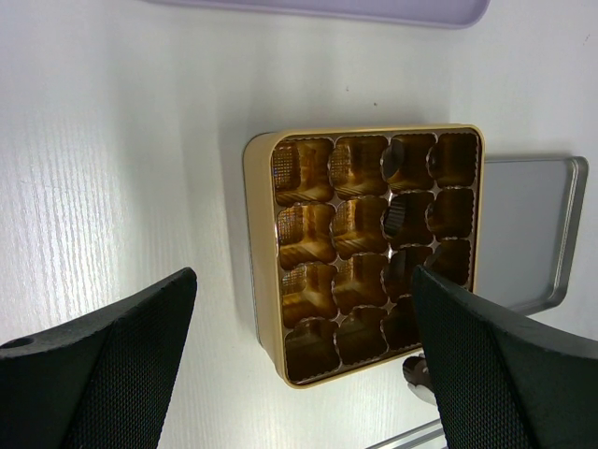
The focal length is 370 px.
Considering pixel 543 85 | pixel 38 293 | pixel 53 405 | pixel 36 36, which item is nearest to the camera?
pixel 53 405

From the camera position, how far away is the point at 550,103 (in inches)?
15.41

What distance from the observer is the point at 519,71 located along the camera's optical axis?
36.4cm

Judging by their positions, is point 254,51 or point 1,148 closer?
point 1,148

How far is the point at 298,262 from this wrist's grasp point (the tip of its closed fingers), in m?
0.110

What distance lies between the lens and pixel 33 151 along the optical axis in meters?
0.216

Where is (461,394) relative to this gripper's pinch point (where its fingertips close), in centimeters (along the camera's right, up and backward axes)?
(4.5, -2.8, 4.9)

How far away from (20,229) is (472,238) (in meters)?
0.322

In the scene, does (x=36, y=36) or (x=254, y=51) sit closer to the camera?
(x=36, y=36)

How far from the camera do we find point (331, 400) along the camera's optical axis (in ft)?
1.147

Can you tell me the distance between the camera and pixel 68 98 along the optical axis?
0.218 meters

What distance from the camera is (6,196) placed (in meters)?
0.215

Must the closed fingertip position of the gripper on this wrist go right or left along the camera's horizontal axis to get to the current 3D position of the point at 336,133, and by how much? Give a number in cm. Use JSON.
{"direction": "right", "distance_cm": 2.2}

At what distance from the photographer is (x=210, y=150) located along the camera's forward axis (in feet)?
0.848

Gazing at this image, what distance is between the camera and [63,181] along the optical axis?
0.225 meters

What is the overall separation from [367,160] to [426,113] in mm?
94

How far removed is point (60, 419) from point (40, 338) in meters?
0.021

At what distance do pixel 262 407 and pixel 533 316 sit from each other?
13.96 inches

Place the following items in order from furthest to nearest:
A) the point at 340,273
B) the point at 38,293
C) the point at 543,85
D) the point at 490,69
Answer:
1. the point at 543,85
2. the point at 490,69
3. the point at 340,273
4. the point at 38,293

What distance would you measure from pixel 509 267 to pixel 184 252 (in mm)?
358

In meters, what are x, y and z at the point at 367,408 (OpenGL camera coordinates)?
(0.065, -0.186, -0.372)

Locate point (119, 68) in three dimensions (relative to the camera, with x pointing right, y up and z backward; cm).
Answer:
(-11.5, 9.8, -22.6)

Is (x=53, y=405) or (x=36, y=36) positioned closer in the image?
(x=53, y=405)

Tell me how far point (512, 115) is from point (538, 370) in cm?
37.6

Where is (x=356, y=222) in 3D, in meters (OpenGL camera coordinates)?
(0.042, 0.003, -0.295)

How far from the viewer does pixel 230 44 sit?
0.250 m

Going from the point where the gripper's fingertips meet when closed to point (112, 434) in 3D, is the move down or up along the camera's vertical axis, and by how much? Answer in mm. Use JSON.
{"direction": "down", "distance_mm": 31}
